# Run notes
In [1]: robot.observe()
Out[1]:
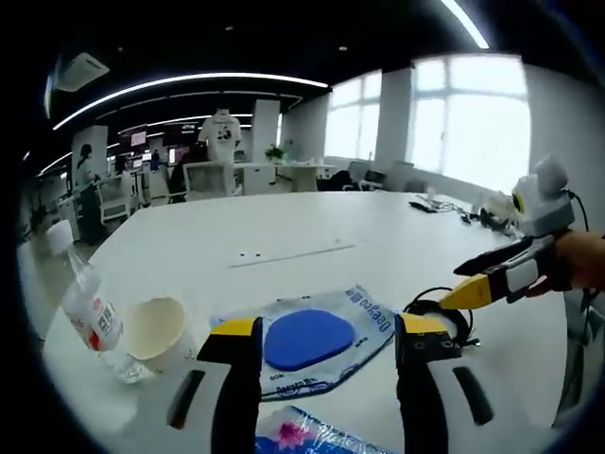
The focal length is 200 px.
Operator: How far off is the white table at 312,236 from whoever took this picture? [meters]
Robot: 0.50 meters
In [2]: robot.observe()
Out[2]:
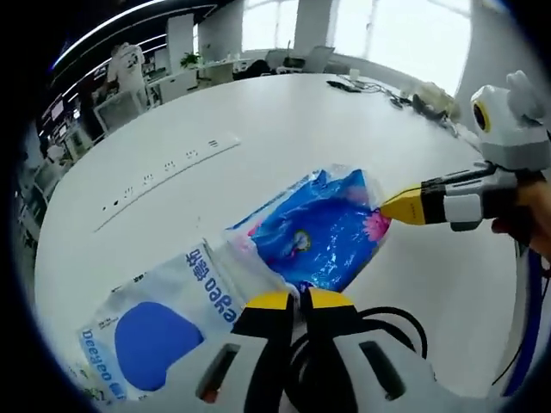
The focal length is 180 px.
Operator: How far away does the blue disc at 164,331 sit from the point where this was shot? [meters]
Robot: 0.09 meters
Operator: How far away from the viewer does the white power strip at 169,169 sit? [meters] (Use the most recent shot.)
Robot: 0.23 meters
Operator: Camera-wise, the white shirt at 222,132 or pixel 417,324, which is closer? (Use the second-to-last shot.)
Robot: Pixel 417,324
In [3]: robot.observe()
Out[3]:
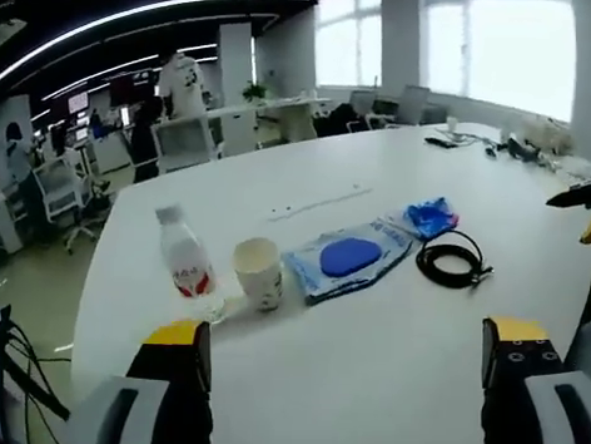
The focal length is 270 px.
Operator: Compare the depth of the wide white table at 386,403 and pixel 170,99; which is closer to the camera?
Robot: The wide white table at 386,403
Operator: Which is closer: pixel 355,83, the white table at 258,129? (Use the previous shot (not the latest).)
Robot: The white table at 258,129
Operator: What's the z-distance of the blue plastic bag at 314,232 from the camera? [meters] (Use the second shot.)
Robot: 0.15 meters
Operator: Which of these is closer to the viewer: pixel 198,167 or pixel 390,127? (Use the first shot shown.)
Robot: Pixel 198,167
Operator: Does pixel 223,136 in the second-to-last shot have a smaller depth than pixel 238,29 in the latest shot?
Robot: Yes
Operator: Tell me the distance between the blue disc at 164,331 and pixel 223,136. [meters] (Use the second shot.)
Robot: 0.31 meters
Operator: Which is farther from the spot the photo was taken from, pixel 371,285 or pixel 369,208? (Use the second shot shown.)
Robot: Pixel 369,208
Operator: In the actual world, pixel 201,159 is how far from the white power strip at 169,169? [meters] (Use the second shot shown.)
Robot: 0.06 meters
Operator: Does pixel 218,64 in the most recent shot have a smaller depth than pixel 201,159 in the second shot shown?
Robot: No
